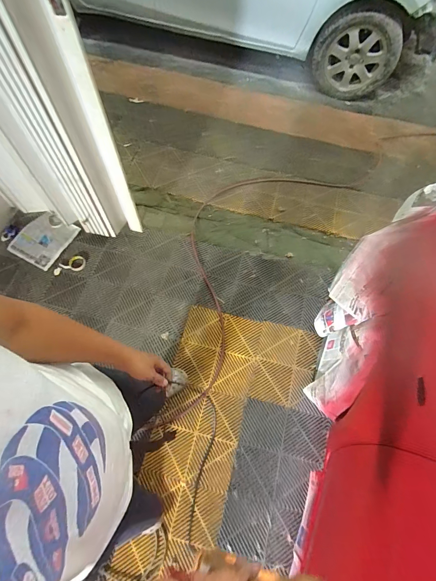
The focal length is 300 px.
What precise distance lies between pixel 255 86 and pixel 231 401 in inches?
90.45

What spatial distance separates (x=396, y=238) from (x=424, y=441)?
29.86 inches

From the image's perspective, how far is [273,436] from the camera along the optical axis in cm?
136.4

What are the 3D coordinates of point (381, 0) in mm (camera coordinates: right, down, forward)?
(1002, -1781, 1812)

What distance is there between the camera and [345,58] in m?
2.14

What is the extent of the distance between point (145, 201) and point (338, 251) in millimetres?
1214

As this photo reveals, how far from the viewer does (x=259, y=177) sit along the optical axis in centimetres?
196.1

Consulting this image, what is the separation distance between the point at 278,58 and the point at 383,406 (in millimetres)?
2547

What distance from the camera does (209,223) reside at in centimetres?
180.8

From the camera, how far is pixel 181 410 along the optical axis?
4.519 feet

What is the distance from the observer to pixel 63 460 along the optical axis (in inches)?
12.95

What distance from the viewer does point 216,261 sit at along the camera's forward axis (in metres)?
1.68

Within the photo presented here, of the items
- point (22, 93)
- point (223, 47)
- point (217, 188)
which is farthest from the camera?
point (223, 47)

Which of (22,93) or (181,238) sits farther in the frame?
(181,238)

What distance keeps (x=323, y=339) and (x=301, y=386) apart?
265 mm

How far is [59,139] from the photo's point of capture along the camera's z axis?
1083 mm

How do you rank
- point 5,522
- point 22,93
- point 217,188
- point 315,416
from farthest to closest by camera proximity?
1. point 217,188
2. point 315,416
3. point 22,93
4. point 5,522

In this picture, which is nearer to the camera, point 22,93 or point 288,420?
point 22,93

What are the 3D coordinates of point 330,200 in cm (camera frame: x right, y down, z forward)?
(73.5, -59.0, 192.8)

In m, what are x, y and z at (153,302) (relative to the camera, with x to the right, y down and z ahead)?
(-0.343, 0.065, 1.576)

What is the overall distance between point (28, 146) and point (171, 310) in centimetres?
92.8

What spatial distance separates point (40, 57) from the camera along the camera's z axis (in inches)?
31.70

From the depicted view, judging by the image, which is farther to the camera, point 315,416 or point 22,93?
point 315,416
